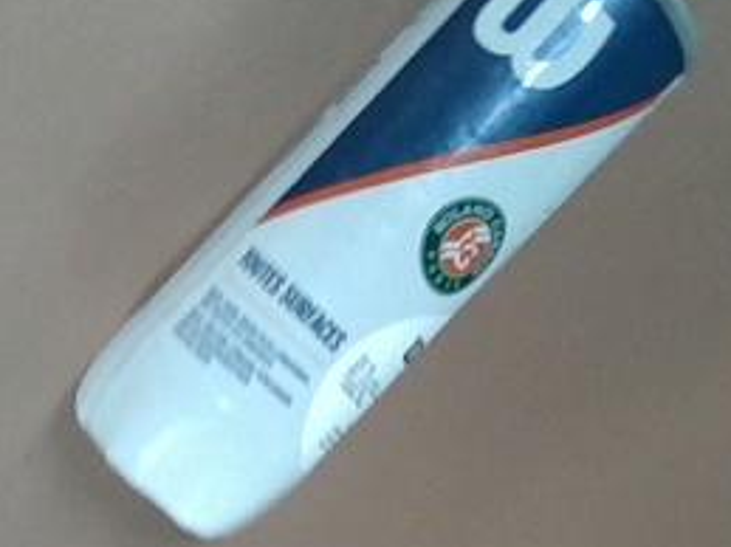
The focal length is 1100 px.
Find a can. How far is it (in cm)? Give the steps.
Position in the image: (546, 49)
Edge pixels: (303, 138), (469, 295)
Size in pixels = sqrt((469 - 303)**2 + (295 - 138)**2) = 228 px
Physical size ~ 6.9 cm
Distance from the camera = focal length * physical size / size in pixels = 1100 * 6.9 / 228 = 33.3 cm
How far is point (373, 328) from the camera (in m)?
0.320
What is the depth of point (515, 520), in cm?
42.8
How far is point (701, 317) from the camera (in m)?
0.421
